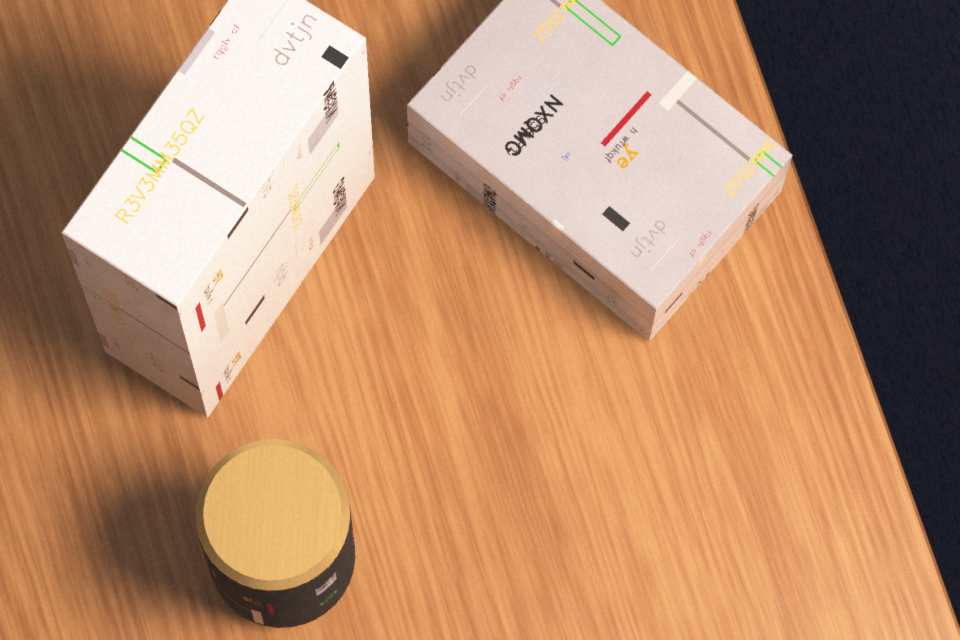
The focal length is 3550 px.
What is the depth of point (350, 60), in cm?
164.6
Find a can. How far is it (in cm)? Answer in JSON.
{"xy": [276, 532], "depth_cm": 169.5}
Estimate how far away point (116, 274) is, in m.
1.63
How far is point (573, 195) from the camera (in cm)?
178.8
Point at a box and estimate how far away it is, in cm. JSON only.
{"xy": [598, 151], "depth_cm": 179.4}
